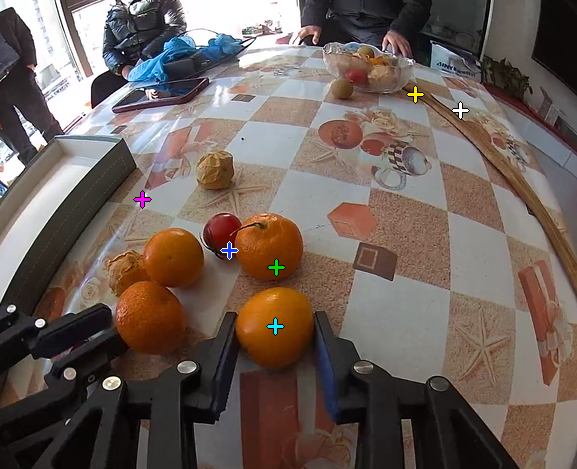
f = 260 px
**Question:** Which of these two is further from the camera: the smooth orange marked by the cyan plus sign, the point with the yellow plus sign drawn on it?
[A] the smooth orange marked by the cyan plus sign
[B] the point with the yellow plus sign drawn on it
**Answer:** [B]

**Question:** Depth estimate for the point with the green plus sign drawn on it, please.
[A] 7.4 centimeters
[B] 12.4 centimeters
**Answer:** [B]

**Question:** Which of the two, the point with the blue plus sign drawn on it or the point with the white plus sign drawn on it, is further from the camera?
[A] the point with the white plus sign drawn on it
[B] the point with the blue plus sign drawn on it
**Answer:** [A]

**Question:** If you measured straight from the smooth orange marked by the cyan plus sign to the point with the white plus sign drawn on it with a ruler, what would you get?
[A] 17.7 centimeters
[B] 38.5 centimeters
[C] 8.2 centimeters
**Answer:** [B]

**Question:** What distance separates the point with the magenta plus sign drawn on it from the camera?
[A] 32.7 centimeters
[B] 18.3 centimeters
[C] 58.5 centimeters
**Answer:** [B]

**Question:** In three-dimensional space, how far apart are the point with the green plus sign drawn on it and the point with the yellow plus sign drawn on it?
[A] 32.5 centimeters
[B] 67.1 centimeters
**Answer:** [A]

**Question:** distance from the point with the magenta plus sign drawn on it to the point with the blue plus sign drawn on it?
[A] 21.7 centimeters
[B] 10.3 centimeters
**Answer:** [B]

